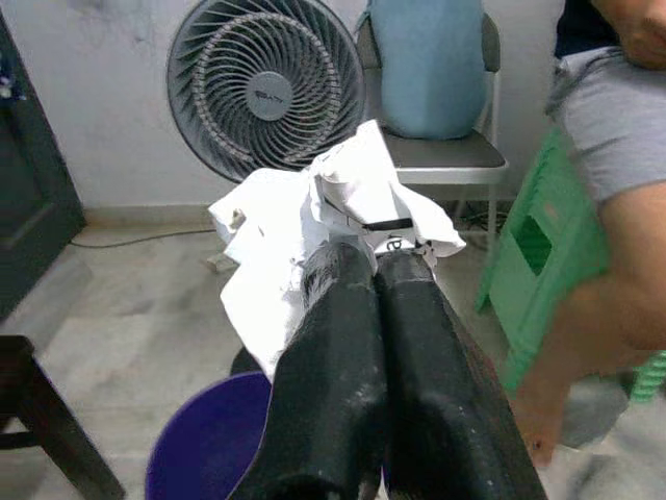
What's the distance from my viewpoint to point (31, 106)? 124.0 centimeters
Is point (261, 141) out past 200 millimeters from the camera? Yes
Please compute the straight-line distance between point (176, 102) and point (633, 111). 60.2 centimeters
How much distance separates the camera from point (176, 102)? 53.7 centimeters
